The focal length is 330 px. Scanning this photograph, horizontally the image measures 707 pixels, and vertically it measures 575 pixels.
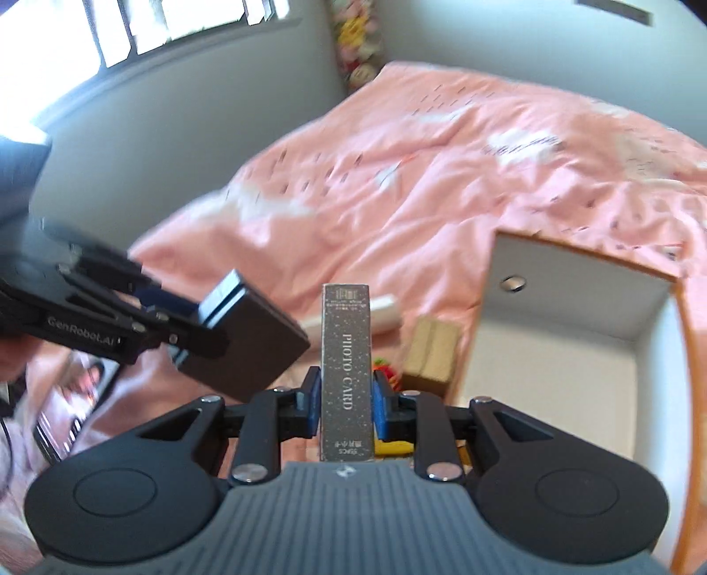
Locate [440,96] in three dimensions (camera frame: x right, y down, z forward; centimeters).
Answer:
(27.3, -59.9, 82.7)

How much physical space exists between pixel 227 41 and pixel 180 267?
4.810 feet

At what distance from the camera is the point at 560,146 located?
474 millimetres

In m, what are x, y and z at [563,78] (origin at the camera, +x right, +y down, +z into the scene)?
(1.143, -1.165, 1.184)

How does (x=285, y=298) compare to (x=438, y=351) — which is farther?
(x=285, y=298)

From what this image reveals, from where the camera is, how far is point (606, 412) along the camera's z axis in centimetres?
24.6

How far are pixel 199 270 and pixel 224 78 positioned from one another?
138.9 centimetres

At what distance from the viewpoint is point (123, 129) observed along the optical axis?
0.962m

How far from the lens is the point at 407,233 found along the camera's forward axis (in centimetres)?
41.0

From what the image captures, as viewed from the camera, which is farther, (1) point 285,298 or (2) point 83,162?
(2) point 83,162

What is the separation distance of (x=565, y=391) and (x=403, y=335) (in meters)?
0.186

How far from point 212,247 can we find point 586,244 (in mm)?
482

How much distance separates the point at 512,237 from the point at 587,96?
1750 millimetres

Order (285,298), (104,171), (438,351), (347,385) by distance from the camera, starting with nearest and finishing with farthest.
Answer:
(347,385), (438,351), (285,298), (104,171)

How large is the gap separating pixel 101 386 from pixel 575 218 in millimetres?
629

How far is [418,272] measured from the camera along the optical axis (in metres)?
0.374

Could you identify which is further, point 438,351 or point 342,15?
point 342,15

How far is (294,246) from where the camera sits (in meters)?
0.398

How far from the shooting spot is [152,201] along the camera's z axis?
1.203 metres

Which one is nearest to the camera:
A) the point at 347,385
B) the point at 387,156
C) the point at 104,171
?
the point at 347,385

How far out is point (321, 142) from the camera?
0.674 metres

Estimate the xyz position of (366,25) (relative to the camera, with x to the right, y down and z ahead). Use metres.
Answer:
(0.108, -1.606, 1.462)

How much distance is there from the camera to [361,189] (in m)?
0.524
